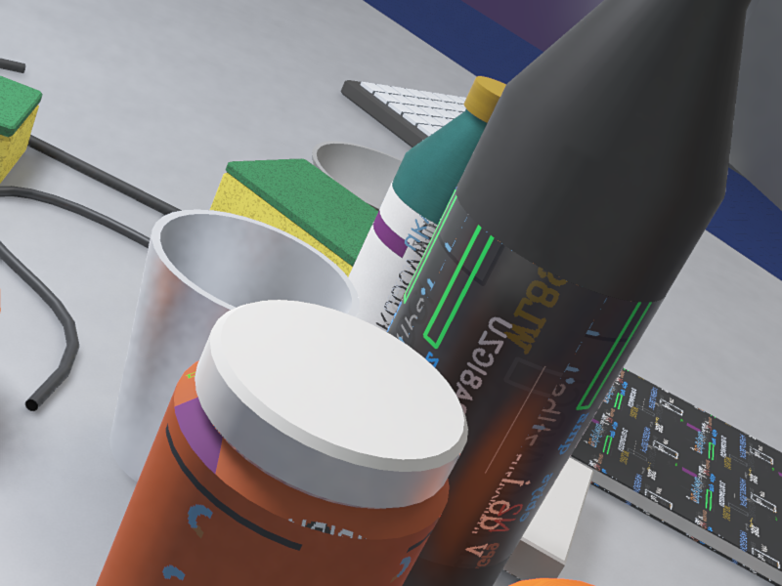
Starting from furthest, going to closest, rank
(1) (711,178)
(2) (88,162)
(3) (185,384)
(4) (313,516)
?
1. (2) (88,162)
2. (1) (711,178)
3. (3) (185,384)
4. (4) (313,516)

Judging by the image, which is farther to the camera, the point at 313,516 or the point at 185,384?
the point at 185,384

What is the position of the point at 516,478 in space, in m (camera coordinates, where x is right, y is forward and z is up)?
(0.041, 0.362, -0.060)

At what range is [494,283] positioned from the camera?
33.7cm

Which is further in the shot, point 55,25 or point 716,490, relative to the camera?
point 55,25

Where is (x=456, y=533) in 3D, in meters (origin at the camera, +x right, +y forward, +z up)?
(0.022, 0.369, -0.079)

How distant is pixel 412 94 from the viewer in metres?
0.99

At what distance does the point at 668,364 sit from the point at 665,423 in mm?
112

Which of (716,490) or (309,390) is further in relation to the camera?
(716,490)

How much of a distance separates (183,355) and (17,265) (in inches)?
6.16

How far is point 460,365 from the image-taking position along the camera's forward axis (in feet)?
1.14

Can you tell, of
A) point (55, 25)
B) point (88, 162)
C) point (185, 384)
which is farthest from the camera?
point (55, 25)

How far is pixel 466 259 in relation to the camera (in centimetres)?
34.3

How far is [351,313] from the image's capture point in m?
0.40

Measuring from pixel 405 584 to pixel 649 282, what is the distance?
5.19 inches

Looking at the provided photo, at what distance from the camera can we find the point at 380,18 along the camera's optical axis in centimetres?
130.6

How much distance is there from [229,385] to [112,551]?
7.1cm

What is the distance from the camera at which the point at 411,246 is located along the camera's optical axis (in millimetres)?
512

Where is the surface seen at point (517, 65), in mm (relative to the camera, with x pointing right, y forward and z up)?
(574, 5078, 1030)

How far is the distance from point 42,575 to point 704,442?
39.4 cm

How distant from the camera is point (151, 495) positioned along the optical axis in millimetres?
275

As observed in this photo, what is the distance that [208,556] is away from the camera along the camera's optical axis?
26.1 cm

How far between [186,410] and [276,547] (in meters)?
0.04
